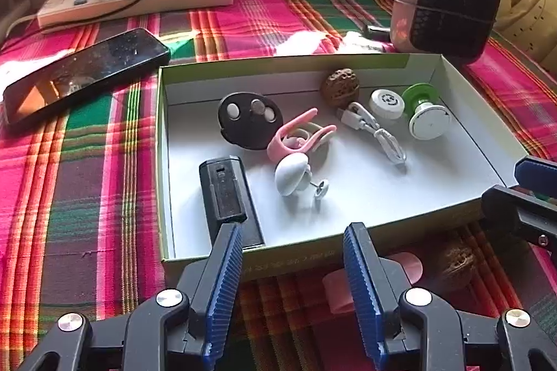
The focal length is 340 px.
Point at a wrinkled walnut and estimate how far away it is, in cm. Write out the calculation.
Location: (340, 87)
Endpoints: (324, 101), (356, 76)
Span in pixels = sqrt((356 - 324)^2 + (101 - 76)^2) = 41 px
Actual span: about 3.1 cm
Depth = focal length * actual span / span in pixels = 340 * 3.1 / 41 = 25.7 cm
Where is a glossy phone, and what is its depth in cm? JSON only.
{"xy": [82, 80], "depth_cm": 24.5}
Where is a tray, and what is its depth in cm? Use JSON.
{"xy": [485, 135], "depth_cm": 24.5}
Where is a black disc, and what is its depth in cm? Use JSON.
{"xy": [249, 119], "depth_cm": 21.9}
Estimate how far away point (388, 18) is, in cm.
42.7
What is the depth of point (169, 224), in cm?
17.0
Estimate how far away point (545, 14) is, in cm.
57.6
